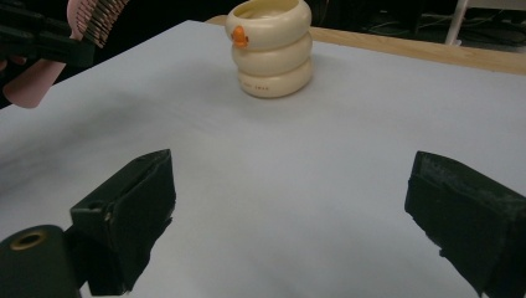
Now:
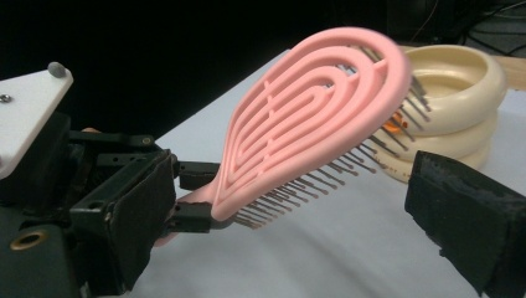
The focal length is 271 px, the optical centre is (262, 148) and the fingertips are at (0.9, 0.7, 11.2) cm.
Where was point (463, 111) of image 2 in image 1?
[284, 27]
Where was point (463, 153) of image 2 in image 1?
[291, 64]
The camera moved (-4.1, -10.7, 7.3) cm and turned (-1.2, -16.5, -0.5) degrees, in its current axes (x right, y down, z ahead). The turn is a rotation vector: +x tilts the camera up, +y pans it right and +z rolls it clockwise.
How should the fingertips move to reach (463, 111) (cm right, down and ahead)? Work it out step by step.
Same point in image 1: (284, 27)
Lens distortion: small
Corrected for the turn = (284, 27) rotated by (1.2, 16.5, 0.5) degrees = (369, 12)
Shift in y = 12 - 111 = -99 px
Pixels from centre = 12 - 148 = -136 px
Depth = (focal length * move down - pixels from centre * move ahead) / shift = (271 * (-10.7) - (-136) * 7.3) / (-99) = (-2899.7 - (-992.8)) / (-99) = -1906.9 / (-99) = 19.3 cm
Right of the camera: about 14.5 cm
Down from the camera: about -2.7 cm
From the fingertips = (right, down, depth) - fingertips = (14.5, -2.7, 19.3) - (0.9, 0.7, 11.2) = (13.6, -3.4, 8.1) cm
Would closing now pinch that exact spot? no
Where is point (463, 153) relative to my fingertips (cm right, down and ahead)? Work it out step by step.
Same point in image 1: (291, 64)
Lens distortion: small
Corrected for the turn = (291, 64) rotated by (1.2, 16.5, 0.5) degrees = (376, 52)
Shift in y = 52 - 153 = -101 px
Pixels from centre = 52 - 148 = -96 px
Depth = (focal length * move down - pixels from centre * move ahead) / shift = (271 * (-10.7) - (-96) * 7.3) / (-101) = (-2899.7 - (-700.8)) / (-101) = -2198.9 / (-101) = 21.8 cm
Right of the camera: about 16.4 cm
Down from the camera: about 0.4 cm
From the fingertips = (right, down, depth) - fingertips = (16.4, 0.4, 21.8) - (0.9, 0.7, 11.2) = (15.5, -0.3, 10.6) cm
Would closing now pinch that exact spot? no
